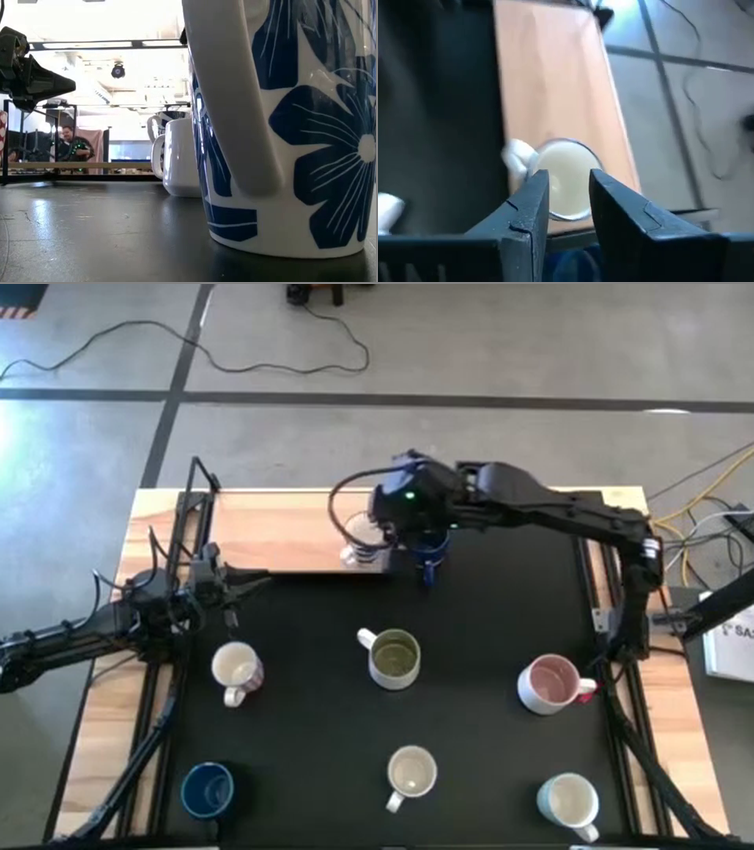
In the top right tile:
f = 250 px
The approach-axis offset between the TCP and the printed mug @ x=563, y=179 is 13.1 centimeters.
